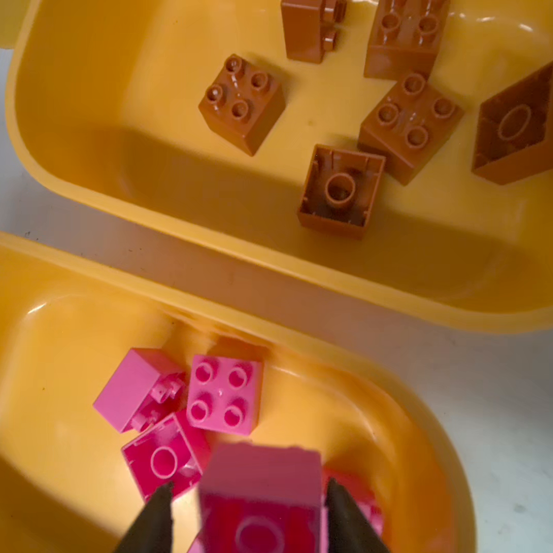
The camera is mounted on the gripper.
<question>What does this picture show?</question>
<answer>Two yellow-orange bins on a light surface, one with brown toy bricks and the other with pink ones, with a pink brick held at the gripper.</answer>
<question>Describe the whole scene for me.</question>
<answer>Two yellow-orange bins sit next to each other on a pale grey surface. The upper one has several brown studded toy bricks scattered in it, and the lower one has pink bricks. At the bottom edge, dark gripper fingers are around a blurry pink brick above the lower bin.</answer>
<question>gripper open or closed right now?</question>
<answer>Closed around a pink brick</answer>
